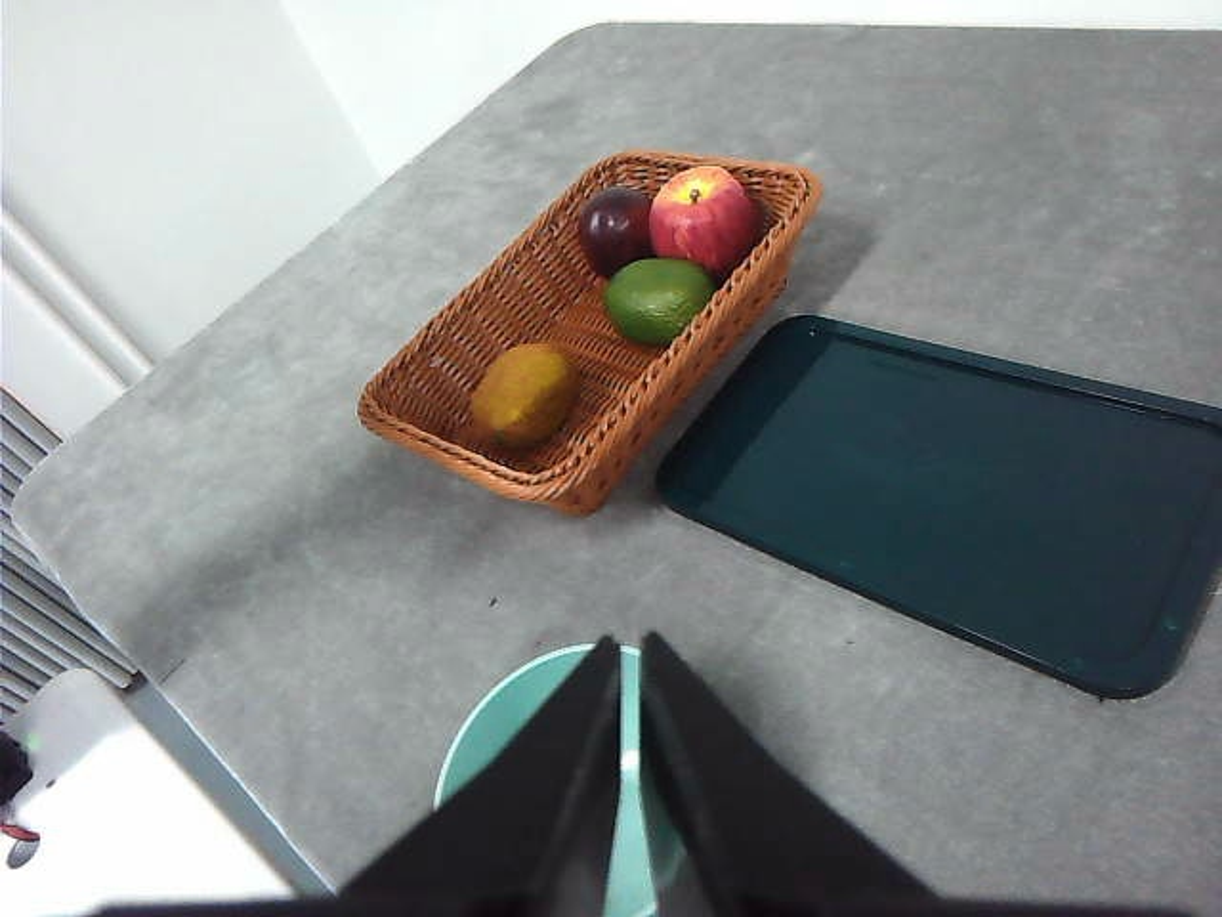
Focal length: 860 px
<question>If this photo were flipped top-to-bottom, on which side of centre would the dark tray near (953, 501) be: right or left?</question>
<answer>right</answer>
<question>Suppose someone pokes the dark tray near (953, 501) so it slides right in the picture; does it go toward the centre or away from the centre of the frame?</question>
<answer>away from the centre</answer>
